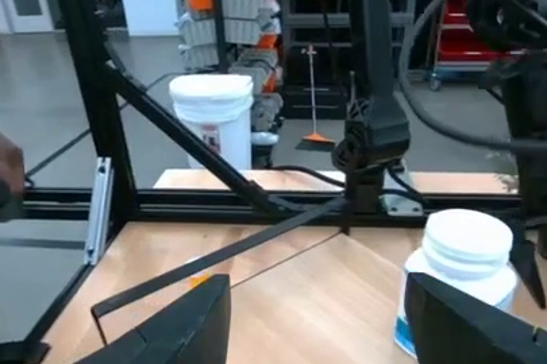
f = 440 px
Would the bottle located at (463, 252) remain out ahead of the end effector after it moves 0.1 metres forward? Return a boolean. False
I need to line up with the bottle located at (463, 252). How far sideways (meters)? A rough figure will do. 0.08 metres to the right
